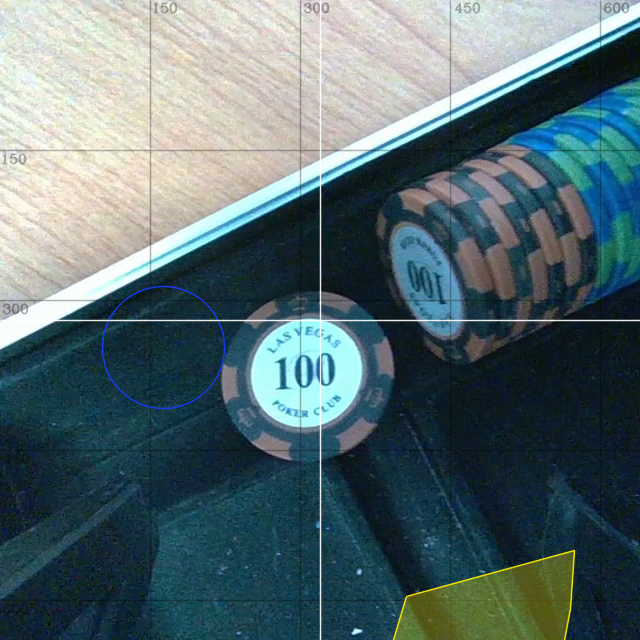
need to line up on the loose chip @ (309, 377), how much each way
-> left 0.3 in, up 0.3 in
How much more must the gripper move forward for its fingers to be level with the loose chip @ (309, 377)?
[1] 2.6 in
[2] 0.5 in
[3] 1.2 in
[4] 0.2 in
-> [3] 1.2 in
